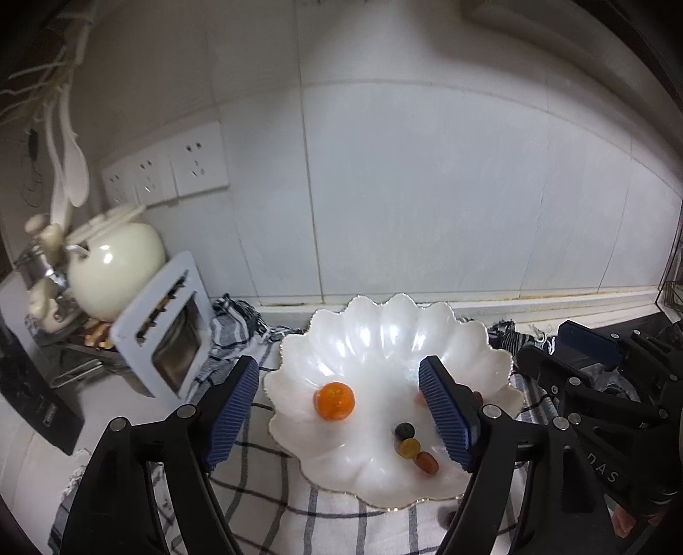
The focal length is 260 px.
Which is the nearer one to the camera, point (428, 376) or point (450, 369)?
point (428, 376)

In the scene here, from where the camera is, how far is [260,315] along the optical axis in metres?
0.40

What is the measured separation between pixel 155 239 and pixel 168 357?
0.16 meters

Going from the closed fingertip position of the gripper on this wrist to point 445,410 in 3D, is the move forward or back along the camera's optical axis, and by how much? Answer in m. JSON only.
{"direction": "back", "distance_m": 0.047}

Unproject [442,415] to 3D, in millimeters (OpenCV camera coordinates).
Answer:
(40, 48, 86)

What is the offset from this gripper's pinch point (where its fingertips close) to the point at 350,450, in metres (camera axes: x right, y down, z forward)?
(0.013, 0.140, 0.117)

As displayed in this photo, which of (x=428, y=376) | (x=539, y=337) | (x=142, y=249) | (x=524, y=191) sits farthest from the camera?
(x=539, y=337)

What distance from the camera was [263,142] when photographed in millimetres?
276

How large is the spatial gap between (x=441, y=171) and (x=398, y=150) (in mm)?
60

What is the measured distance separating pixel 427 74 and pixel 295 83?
15.5 centimetres

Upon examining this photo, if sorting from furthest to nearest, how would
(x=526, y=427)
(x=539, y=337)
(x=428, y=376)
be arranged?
1. (x=539, y=337)
2. (x=428, y=376)
3. (x=526, y=427)

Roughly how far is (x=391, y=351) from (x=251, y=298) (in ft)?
0.77

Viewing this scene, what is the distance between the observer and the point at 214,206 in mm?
325

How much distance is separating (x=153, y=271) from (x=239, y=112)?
228 millimetres

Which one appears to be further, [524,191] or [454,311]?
[454,311]

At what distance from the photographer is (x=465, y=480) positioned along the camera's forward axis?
16.9cm

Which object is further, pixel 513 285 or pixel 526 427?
pixel 513 285

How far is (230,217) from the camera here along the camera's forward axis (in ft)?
1.10

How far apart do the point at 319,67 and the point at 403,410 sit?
418 millimetres

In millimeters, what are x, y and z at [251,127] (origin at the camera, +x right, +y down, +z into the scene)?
(-107, -198, 264)

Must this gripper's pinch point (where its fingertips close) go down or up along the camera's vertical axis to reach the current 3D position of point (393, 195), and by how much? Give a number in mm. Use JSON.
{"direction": "up", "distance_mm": 153}

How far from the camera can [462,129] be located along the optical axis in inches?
9.84

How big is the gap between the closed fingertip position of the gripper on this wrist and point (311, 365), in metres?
0.20

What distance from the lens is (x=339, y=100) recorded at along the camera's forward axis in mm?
244

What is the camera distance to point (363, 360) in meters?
0.35

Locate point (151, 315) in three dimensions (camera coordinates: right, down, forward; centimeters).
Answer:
(-23.5, 3.3, 26.8)

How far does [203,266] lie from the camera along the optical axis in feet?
1.25
